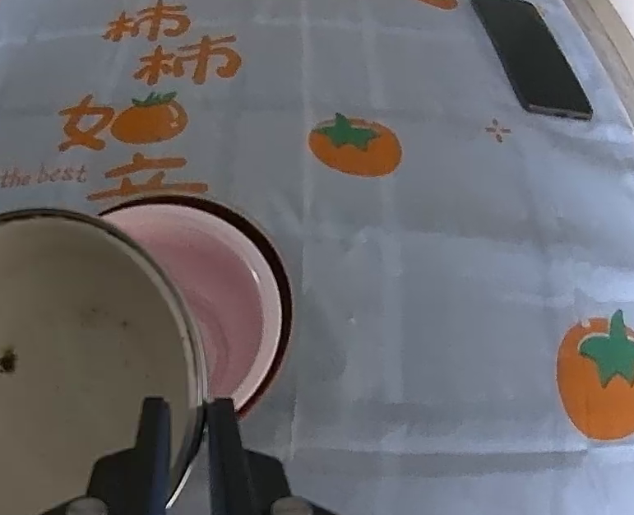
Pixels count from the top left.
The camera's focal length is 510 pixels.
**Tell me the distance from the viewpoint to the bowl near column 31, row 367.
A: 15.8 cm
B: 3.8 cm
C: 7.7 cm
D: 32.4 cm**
A

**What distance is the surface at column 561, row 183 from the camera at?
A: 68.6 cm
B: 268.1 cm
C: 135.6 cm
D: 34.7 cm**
D

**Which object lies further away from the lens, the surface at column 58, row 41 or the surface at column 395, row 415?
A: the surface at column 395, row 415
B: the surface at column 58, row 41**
B

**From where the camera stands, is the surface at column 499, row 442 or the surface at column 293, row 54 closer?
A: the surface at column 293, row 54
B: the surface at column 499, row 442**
B

